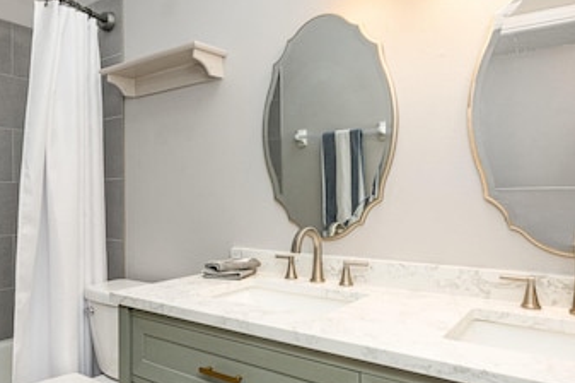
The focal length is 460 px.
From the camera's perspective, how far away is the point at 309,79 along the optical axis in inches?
64.3

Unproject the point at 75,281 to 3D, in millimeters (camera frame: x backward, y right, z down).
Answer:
(-1954, -936, 394)

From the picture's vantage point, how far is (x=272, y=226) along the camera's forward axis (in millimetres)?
1734

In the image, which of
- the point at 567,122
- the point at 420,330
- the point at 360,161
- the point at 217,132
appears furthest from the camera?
the point at 217,132

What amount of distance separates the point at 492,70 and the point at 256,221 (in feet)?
3.11

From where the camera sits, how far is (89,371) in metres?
2.03

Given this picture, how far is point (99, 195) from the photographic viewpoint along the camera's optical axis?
2.11 m

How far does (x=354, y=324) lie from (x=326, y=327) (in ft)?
0.23

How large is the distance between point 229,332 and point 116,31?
174 centimetres

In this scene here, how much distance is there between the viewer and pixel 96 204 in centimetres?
209

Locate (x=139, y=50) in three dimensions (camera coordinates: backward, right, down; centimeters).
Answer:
(-215, -72, -68)

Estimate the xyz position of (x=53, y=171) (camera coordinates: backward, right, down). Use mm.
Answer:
(-1905, -1011, -85)

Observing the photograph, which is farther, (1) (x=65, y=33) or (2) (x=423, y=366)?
(1) (x=65, y=33)

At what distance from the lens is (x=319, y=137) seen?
63.8 inches

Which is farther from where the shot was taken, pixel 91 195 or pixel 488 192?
pixel 91 195

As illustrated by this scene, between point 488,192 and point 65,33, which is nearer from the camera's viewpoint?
point 488,192

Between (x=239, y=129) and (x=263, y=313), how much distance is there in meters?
0.88

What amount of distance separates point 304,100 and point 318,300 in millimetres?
702

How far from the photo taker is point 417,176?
143 cm

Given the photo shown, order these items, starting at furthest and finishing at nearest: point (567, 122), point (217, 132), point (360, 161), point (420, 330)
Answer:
point (217, 132), point (360, 161), point (567, 122), point (420, 330)

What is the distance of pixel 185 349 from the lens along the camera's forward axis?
1223mm

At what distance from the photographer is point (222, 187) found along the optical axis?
6.14 feet

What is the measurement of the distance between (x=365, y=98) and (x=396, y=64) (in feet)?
0.46
